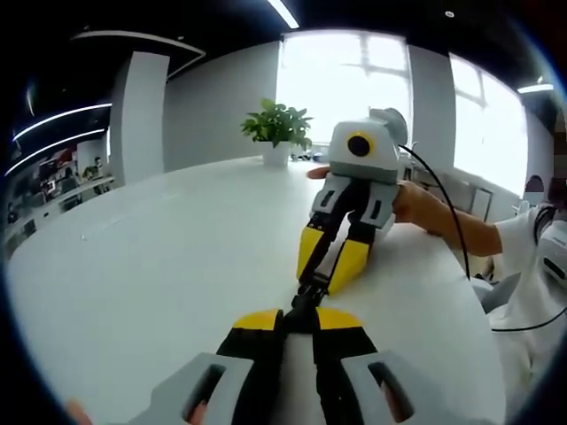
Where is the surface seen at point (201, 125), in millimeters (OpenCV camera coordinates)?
(-1424, -1547, 2433)

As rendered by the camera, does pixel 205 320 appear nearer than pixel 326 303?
Yes

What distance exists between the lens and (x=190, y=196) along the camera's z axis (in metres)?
0.405

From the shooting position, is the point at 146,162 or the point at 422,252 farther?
the point at 146,162

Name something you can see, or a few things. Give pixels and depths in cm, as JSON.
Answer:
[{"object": "black plastic buckle", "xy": [310, 297], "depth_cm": 13.5}, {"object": "white round table", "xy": [133, 266], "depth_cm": 15.2}, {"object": "potted plant", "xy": [277, 131], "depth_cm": 85.5}]

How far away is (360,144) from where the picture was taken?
143 millimetres

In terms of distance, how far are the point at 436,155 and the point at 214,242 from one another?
98.80 inches

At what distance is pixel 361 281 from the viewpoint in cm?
16.0

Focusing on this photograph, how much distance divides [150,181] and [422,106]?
2.652m

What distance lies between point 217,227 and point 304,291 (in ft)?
0.559

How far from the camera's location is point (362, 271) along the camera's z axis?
0.174m

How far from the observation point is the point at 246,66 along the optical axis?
1962mm

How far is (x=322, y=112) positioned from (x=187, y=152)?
7.374 ft

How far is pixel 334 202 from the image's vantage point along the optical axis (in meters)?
0.190

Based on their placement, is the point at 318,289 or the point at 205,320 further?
the point at 318,289

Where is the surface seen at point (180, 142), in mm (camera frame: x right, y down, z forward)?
(-1914, -1375, 2605)

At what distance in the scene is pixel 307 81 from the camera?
195.1 cm

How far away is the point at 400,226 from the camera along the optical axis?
0.914ft
